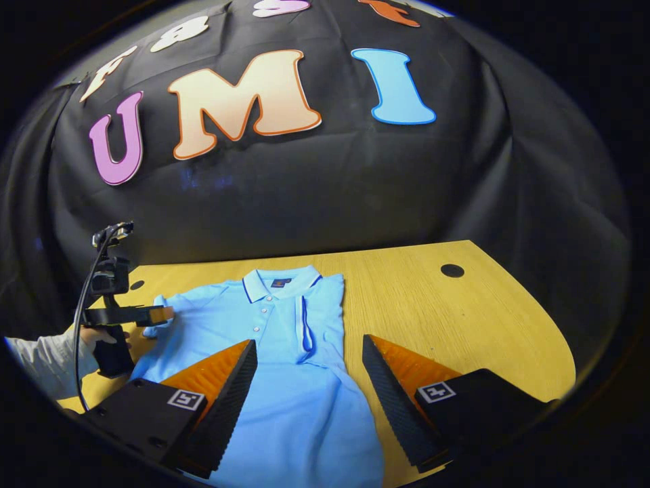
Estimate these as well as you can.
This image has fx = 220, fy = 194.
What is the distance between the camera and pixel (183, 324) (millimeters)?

318 millimeters

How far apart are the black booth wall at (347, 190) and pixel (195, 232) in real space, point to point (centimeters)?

40.1 centimeters

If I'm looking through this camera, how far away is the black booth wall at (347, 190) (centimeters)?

47.6 centimeters

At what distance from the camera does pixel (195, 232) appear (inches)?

19.3 inches

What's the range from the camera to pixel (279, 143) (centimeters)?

41.1 centimeters

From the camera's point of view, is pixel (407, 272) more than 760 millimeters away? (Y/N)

N

